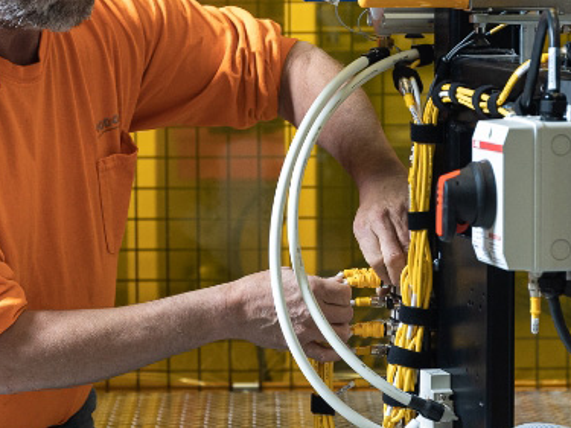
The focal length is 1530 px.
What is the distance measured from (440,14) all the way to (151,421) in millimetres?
1788

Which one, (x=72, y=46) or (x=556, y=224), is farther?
(x=72, y=46)

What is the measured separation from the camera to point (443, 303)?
6.89 ft

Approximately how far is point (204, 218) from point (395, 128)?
526mm

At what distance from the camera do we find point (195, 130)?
380cm

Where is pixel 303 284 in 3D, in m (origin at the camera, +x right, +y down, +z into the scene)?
(0.02, 0.09, 1.91)

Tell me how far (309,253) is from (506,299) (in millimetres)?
1934

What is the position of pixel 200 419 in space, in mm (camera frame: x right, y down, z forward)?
(-200, 482, 3592)

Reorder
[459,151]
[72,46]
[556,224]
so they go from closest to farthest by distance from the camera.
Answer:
[556,224] < [459,151] < [72,46]

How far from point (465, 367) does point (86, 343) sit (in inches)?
20.5

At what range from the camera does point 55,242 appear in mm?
2400

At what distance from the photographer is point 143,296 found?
12.6 feet

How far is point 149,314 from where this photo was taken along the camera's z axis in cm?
211

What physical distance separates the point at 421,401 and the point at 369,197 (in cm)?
38

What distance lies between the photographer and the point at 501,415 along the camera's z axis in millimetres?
1941

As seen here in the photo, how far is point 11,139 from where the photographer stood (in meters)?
2.33

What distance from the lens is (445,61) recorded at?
202 cm

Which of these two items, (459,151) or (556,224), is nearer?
(556,224)

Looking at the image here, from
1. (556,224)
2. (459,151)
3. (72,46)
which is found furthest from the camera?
(72,46)

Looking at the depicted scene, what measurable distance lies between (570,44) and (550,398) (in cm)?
204

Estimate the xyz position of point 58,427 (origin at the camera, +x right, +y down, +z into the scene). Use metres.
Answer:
(-0.36, 0.34, 2.46)

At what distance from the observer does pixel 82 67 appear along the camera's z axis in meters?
2.48
